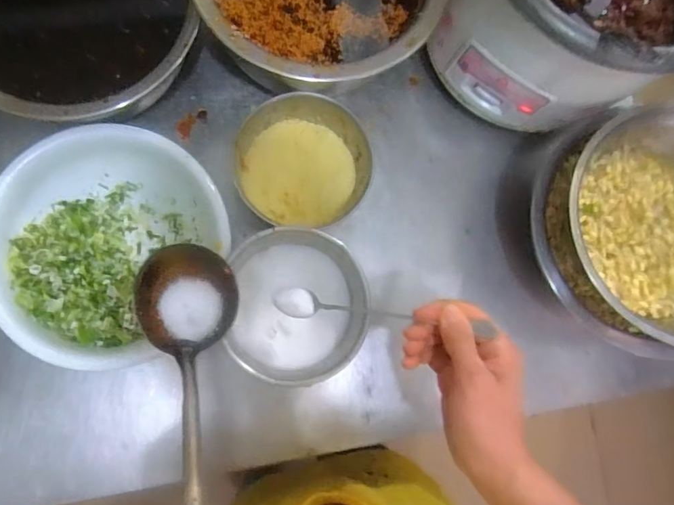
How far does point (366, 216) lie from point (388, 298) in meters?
0.10

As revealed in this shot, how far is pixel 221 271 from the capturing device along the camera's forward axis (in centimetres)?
46.2

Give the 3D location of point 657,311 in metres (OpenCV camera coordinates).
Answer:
(0.333, 0.062, 0.574)

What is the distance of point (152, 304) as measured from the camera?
0.44m

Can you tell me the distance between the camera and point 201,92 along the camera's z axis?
1.984 ft

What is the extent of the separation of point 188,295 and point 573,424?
1.31 metres

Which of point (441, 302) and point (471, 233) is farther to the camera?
point (471, 233)

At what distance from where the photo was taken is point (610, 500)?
4.938ft

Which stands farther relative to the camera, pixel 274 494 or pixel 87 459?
pixel 274 494

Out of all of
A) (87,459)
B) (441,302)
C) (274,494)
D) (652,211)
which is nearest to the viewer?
(441,302)

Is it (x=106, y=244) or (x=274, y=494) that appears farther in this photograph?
(x=274, y=494)

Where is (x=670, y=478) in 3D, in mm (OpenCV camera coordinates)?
(932, 636, 1556)

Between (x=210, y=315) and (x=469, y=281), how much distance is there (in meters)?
0.32

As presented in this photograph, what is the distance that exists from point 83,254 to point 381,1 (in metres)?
0.43

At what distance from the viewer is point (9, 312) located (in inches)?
18.57

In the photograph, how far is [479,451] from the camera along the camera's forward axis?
40.0cm

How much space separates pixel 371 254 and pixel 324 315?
103mm

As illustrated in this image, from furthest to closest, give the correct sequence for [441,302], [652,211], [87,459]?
1. [652,211]
2. [87,459]
3. [441,302]

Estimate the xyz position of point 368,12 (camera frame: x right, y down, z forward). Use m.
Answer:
(0.033, -0.262, 0.553)

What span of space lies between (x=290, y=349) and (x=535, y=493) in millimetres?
255

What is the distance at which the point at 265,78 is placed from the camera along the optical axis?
546 millimetres

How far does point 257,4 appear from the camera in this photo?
53.6 cm

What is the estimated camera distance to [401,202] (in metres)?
0.63
